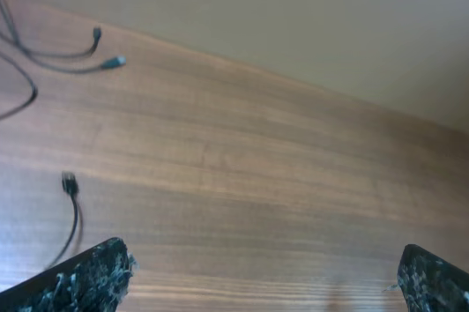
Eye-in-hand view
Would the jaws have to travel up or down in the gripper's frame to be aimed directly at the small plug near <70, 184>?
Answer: Down
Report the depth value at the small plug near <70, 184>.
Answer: 15 inches
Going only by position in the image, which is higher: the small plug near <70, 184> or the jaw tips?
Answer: The small plug near <70, 184>
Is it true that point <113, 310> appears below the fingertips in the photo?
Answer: Yes
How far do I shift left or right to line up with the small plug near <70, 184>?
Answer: Left by 10 inches
